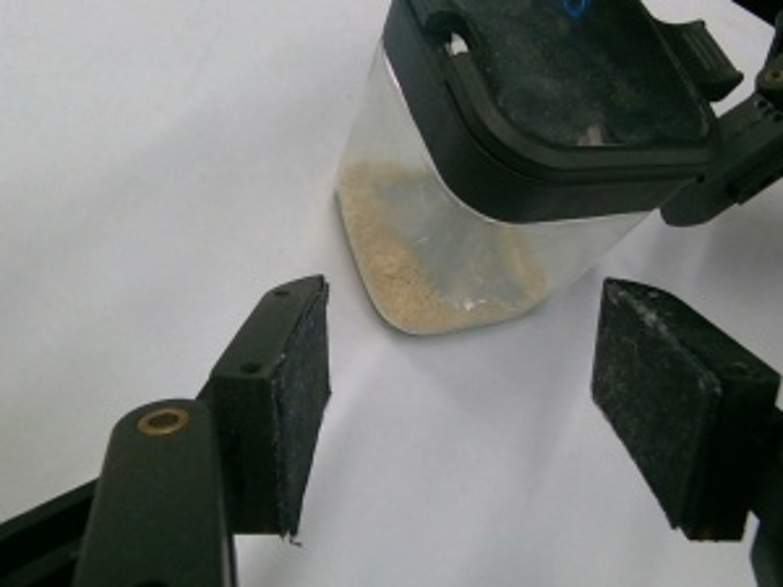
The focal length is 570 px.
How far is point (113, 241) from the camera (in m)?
0.171
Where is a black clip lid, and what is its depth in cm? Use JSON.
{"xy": [562, 113], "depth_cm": 12.8}
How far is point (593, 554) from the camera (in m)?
0.174
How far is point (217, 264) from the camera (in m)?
0.178
